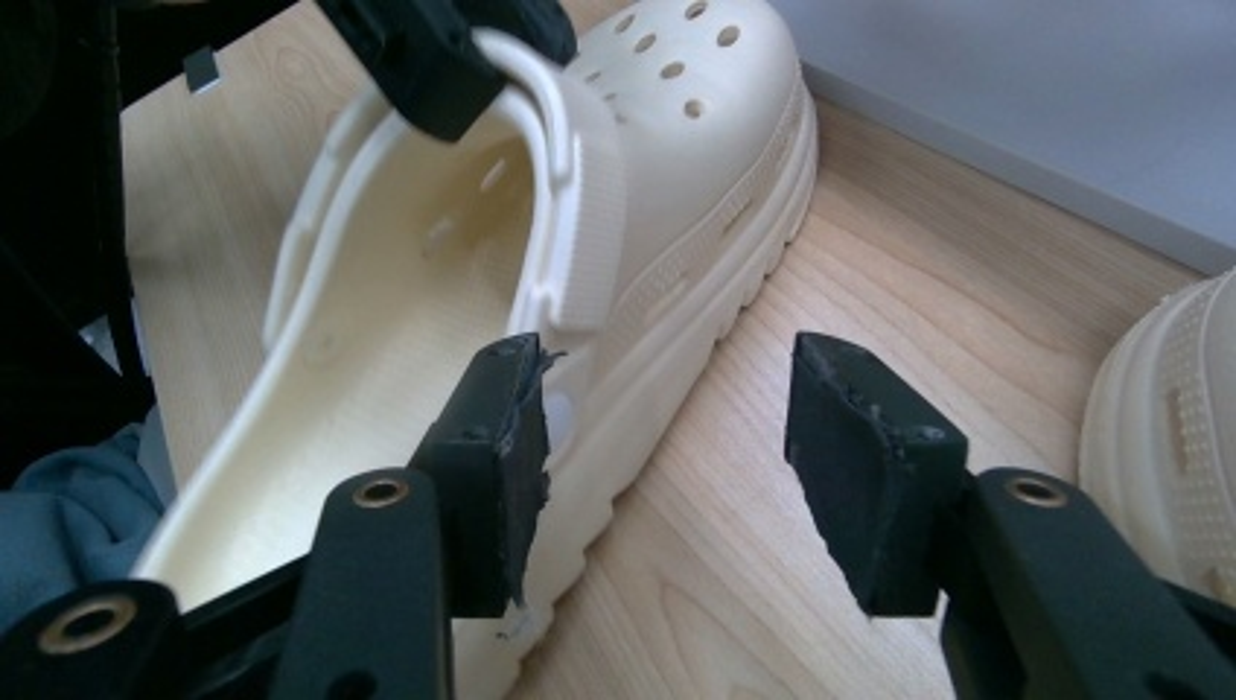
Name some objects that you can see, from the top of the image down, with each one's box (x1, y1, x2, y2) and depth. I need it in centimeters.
1. cream clog shoe: [134, 0, 816, 697]; 14.1 cm
2. cream clog shoe: [1082, 271, 1236, 607]; 13.4 cm

